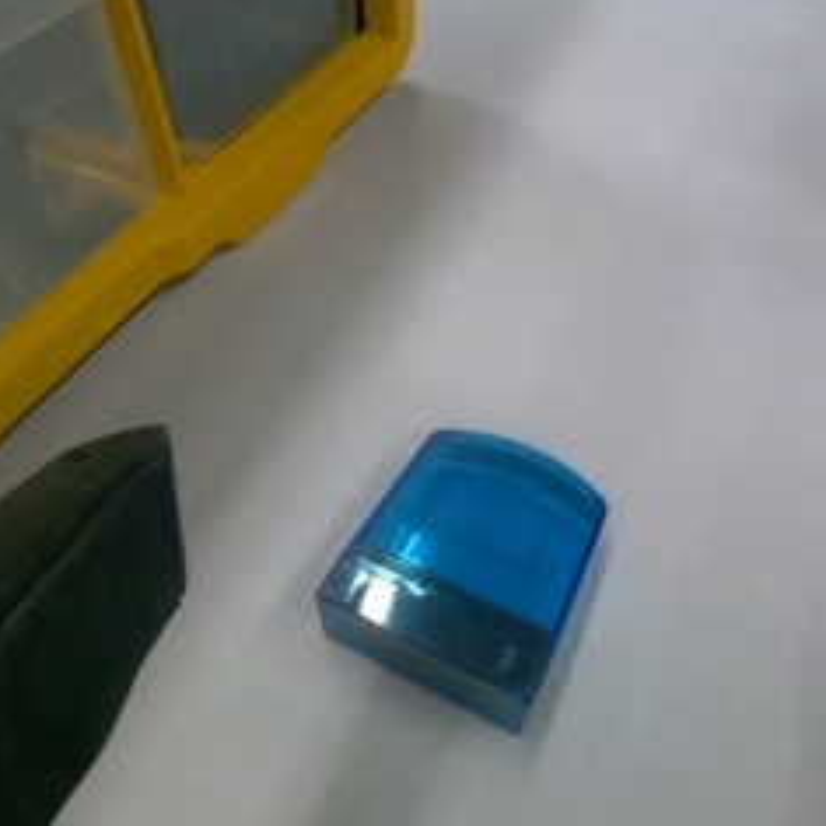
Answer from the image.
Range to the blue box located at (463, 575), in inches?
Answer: 6.6 in
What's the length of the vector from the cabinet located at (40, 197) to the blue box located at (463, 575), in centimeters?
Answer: 14.6 cm
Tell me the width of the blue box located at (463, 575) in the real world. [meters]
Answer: 0.049 m
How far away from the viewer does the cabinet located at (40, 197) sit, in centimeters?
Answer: 19.6 cm
